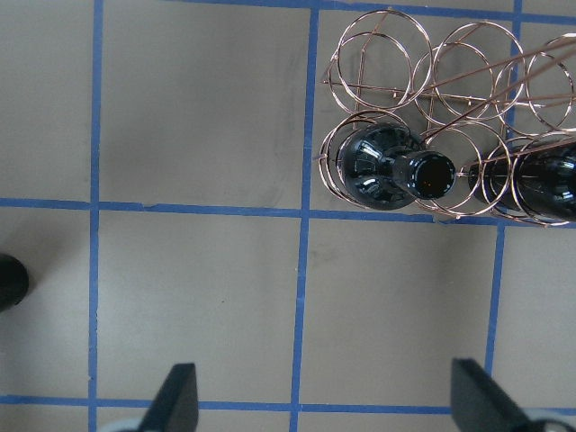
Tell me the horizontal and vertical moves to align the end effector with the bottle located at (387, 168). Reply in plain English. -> Aiming the tool tip at the bottle located at (387, 168) without moving forward requires 0.058 meters to the right and 0.076 meters up.
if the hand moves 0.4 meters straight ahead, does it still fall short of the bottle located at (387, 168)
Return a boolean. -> false
